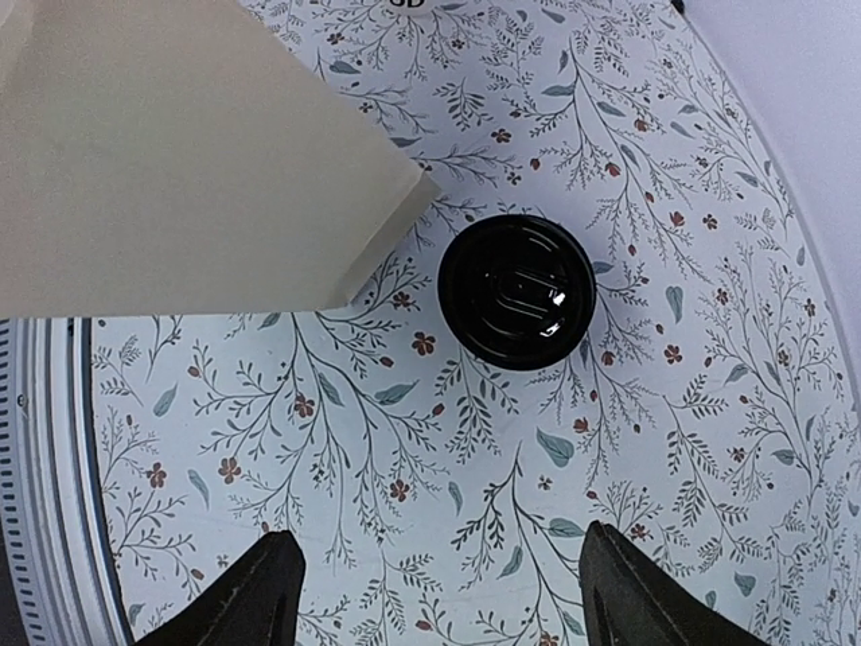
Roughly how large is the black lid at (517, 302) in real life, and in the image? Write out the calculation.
Real span ≈ 8.8 cm
Edges: (517, 216), (517, 369)
Span in the image = 369 - 216 = 153 px
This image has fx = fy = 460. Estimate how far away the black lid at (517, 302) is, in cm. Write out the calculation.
Distance from the camera = focal length × real span / span in the image = 460 × 8.8 / 153 = 26.5 cm
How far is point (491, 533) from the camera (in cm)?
29.3
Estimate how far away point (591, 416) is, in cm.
31.8
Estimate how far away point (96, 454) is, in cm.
28.9
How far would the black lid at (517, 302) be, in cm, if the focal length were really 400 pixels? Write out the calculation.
Distance from the camera = focal length × real span / span in the image = 400 × 8.8 / 153 = 23.0 cm
